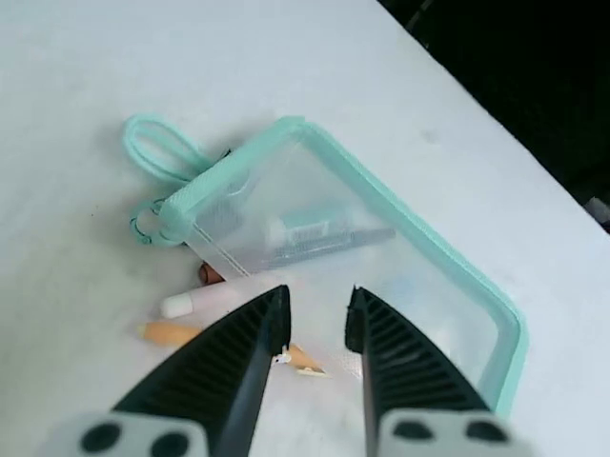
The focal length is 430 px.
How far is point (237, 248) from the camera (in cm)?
25.7
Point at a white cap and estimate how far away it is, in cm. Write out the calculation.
Pixel: (178, 305)
Edges: (160, 310), (191, 302)
Apparent size = √((191 − 160)² + (310 − 302)²) = 32 px
True size ≈ 1.6 cm
Distance = focal length × true size / apparent size = 430 × 1.6 / 32 = 21.5 cm
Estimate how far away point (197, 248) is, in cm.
24.6
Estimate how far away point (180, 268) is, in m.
0.240
